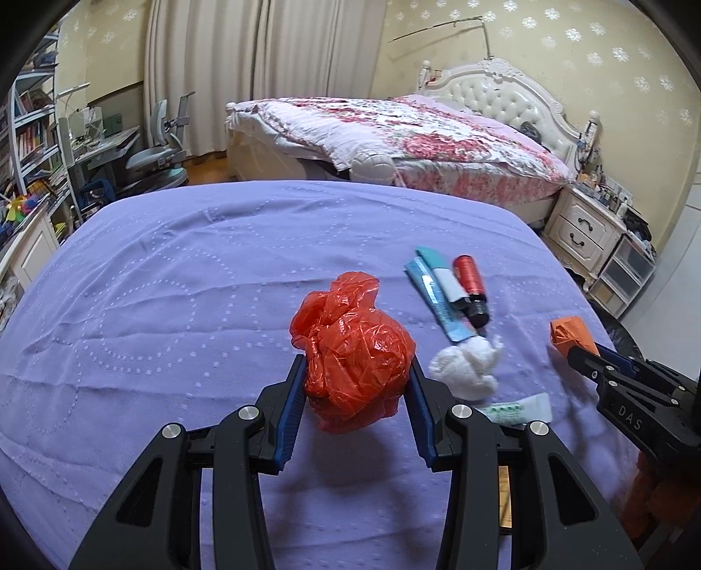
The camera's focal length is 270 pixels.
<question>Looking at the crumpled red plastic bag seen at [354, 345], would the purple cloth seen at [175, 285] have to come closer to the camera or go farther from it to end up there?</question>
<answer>closer</answer>
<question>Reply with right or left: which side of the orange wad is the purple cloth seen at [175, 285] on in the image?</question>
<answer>left</answer>
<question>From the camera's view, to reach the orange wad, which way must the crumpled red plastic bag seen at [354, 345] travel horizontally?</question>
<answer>right</answer>
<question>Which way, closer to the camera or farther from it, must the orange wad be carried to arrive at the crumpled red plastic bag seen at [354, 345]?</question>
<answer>closer</answer>
